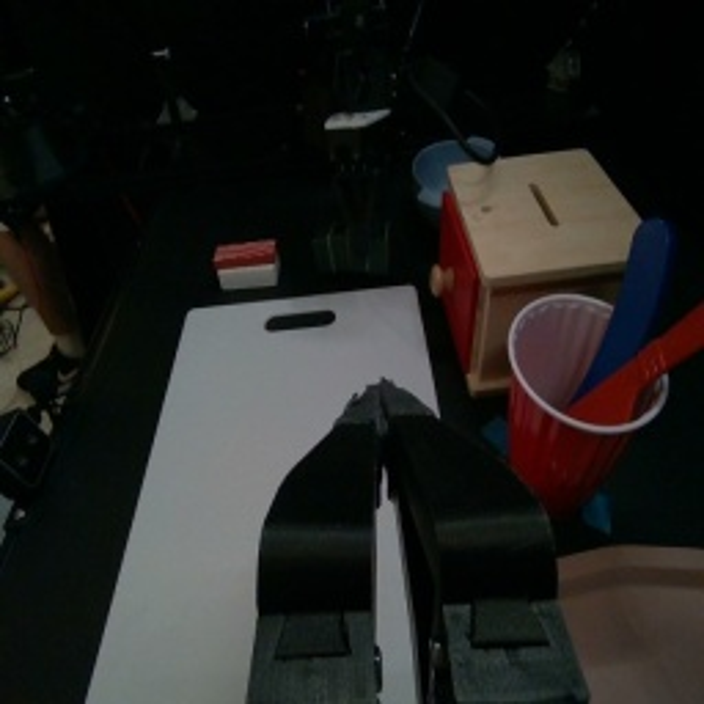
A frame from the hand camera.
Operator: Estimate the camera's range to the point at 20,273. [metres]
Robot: 1.377 metres
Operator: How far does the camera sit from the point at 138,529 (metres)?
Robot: 0.345 metres
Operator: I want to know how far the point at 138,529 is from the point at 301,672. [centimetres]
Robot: 33.2 centimetres
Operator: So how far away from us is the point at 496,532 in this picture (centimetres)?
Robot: 7.3 centimetres
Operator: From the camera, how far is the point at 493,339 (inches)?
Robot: 14.1 inches
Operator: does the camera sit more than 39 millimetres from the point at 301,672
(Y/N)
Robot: Y
